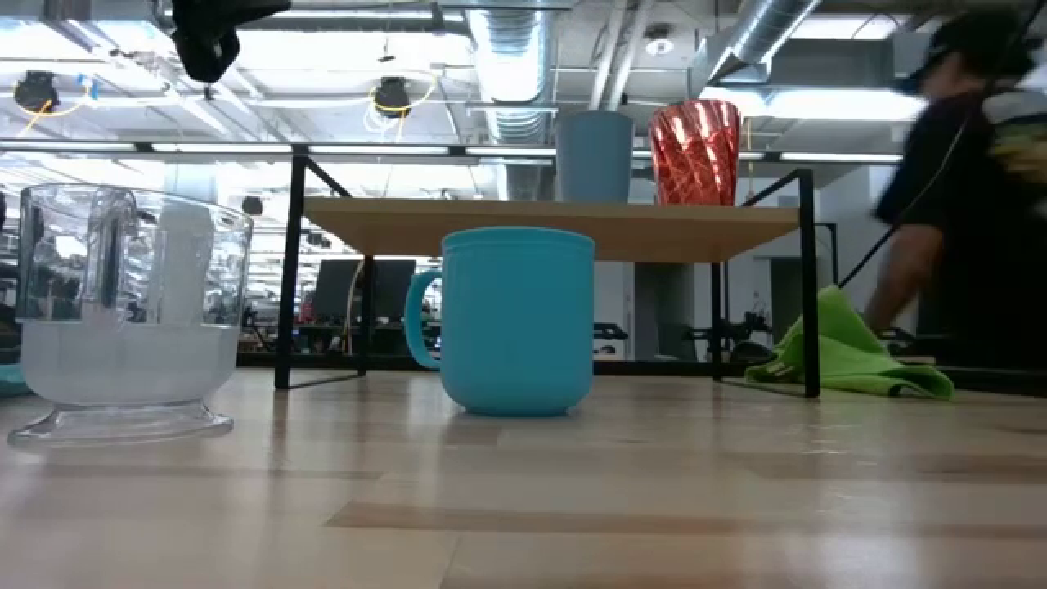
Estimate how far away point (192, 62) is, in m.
0.45
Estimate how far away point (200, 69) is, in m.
0.45
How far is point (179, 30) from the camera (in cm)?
43.3
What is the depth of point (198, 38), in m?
0.44
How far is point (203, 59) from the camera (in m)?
0.45
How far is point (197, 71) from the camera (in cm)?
45.5
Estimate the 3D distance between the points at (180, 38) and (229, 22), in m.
0.05
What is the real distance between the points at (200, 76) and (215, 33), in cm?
4.7
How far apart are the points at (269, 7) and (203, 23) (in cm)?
5.3
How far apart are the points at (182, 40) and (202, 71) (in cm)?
2.6
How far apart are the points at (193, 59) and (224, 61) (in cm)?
3.4
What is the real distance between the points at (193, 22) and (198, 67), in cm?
4.3
